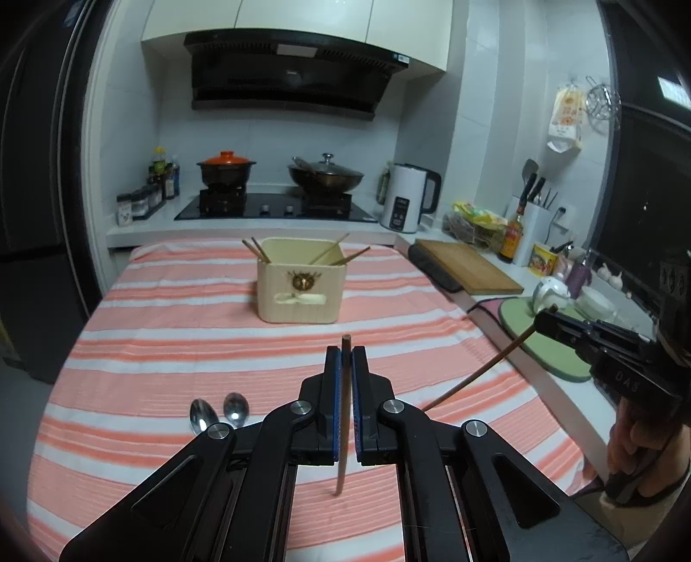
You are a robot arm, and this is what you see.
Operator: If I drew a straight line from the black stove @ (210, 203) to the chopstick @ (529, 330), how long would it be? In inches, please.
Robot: 40.9in
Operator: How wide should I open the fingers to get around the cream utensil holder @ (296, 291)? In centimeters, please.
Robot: 15.5cm
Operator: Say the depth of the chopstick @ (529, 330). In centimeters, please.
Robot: 17.9cm
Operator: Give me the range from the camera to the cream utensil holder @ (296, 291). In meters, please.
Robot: 0.466m
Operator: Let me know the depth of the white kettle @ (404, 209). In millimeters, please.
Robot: 889mm
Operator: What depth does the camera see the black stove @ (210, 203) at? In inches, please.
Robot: 35.4in
